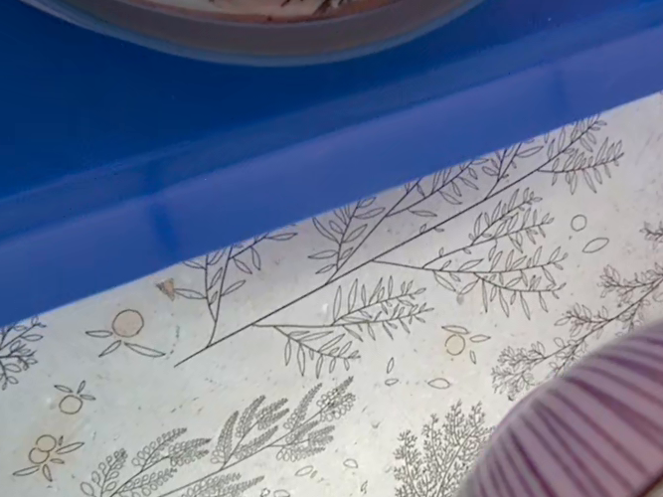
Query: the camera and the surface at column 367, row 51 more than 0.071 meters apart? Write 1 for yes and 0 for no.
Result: 1
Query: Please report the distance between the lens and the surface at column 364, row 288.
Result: 22.4 centimeters
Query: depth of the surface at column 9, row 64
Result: 18.9 centimeters
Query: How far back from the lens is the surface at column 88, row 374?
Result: 21.1 centimeters
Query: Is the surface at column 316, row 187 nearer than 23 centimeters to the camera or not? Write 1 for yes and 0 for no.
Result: 1
